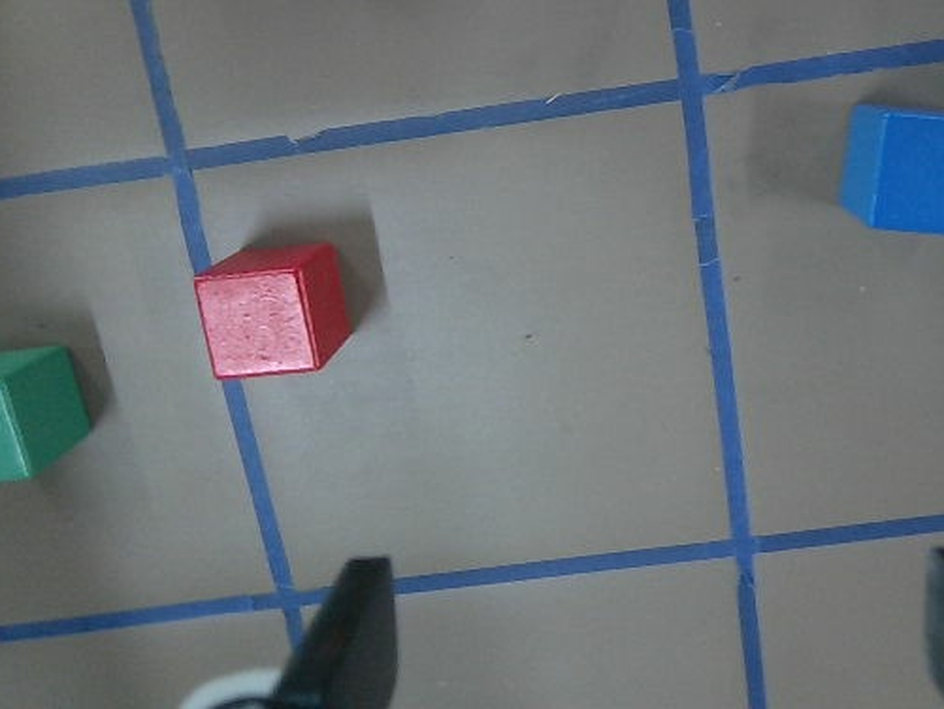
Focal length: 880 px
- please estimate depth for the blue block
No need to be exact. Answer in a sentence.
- As far as I can tell, the blue block is 36 cm from the camera.
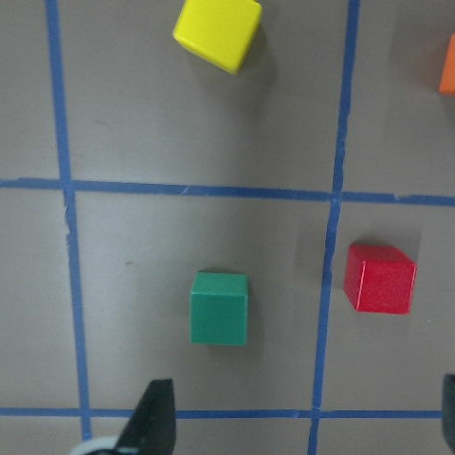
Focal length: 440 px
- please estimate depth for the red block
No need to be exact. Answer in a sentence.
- As far as I can tell, the red block is 41 cm from the camera.
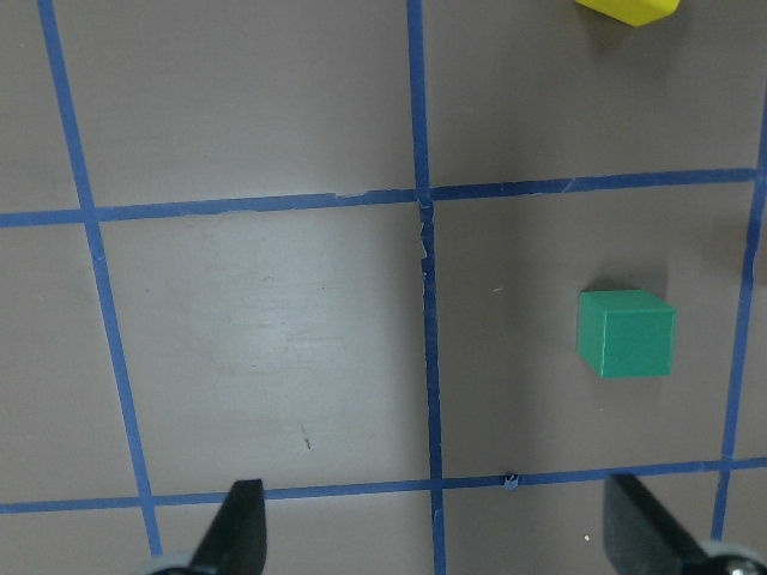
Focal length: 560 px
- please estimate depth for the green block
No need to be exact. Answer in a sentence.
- As far as I can tell, the green block is 37 cm from the camera.
